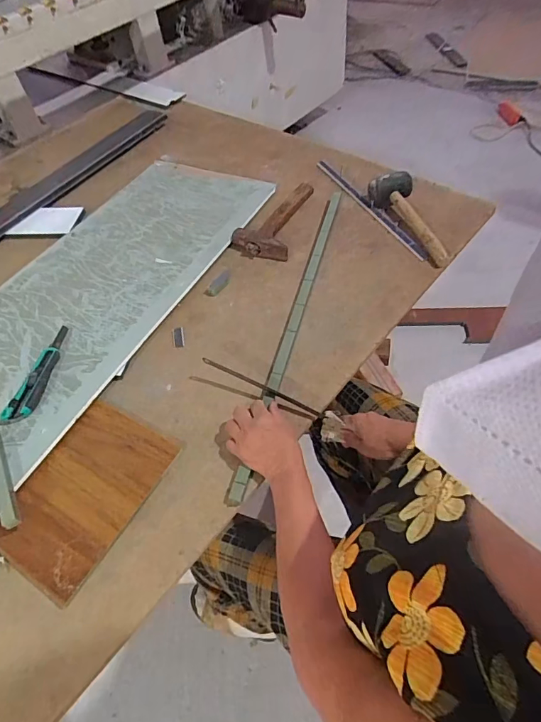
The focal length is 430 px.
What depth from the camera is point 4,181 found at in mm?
1127

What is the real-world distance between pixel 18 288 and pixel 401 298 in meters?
0.728

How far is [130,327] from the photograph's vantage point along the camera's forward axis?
2.473 ft

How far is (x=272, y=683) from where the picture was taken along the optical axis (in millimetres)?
904

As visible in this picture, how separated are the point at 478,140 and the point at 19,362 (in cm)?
192.6

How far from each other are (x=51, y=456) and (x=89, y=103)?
49.20 inches

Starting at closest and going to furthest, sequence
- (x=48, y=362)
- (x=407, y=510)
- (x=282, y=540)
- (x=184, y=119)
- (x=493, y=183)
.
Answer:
1. (x=407, y=510)
2. (x=282, y=540)
3. (x=48, y=362)
4. (x=184, y=119)
5. (x=493, y=183)

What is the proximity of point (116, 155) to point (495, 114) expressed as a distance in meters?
1.657

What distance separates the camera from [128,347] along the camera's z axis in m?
0.730

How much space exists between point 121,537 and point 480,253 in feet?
4.600

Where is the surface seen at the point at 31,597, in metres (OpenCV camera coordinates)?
(-0.295, 0.293, 0.529)

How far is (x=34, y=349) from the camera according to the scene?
737 mm

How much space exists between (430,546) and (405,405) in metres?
0.436

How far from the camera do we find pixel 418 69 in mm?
2366

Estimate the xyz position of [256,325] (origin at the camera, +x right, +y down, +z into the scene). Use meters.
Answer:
(-0.025, -0.063, 0.764)

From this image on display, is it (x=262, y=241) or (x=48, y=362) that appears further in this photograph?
(x=262, y=241)

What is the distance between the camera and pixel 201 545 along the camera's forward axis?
1.828 feet

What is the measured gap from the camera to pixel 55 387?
684 mm

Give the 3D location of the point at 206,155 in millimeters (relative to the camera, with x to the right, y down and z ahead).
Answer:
(-168, -535, 1117)

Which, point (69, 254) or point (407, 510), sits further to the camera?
point (69, 254)

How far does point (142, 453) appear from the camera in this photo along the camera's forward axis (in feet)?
2.060

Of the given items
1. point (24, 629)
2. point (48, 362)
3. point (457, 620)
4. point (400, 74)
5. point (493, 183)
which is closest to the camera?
point (457, 620)

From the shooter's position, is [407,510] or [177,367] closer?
[407,510]
